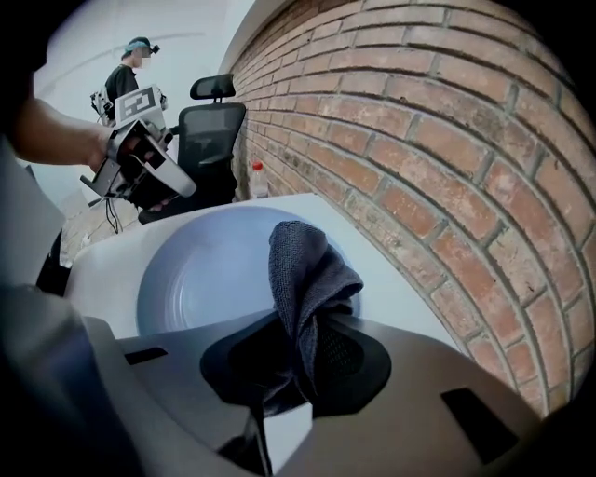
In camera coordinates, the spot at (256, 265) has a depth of 190 mm.
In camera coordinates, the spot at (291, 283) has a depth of 93 mm.
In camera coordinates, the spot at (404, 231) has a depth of 208 mm.
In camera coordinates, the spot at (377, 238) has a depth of 258 mm.
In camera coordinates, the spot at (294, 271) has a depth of 94 mm.
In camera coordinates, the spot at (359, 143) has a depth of 230 mm.
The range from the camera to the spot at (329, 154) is 301 mm.
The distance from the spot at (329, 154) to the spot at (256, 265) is 297 mm.
